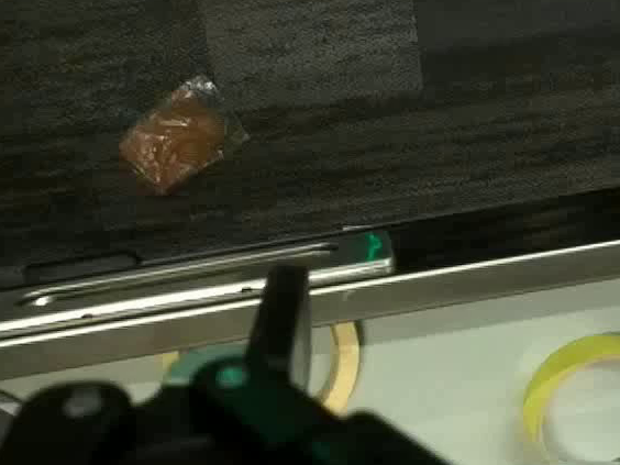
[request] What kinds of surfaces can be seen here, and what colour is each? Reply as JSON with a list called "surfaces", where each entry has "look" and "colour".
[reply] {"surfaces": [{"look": "textured, carpet-like", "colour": "dark grey"}, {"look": "smooth and flat", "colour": "white"}]}
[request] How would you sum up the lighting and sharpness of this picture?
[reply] Dim and rather blurry
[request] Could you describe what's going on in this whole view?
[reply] A dark gripper reaches in from the bottom, over a metallic edge that runs across the picture. Below the edge is a white surface with ring-shaped rolls on it, one of them yellow at the right. Above it is a dark, textured surface where a small orange-brown item in clear, shiny wrapping lies.
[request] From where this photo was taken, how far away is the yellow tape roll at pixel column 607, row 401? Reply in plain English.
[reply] Estimated at 447 millimetres.
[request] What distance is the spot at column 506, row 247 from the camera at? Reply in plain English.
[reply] Roughly 370 millimetres.
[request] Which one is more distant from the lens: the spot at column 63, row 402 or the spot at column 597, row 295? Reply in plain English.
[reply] The spot at column 597, row 295, it's more distant.
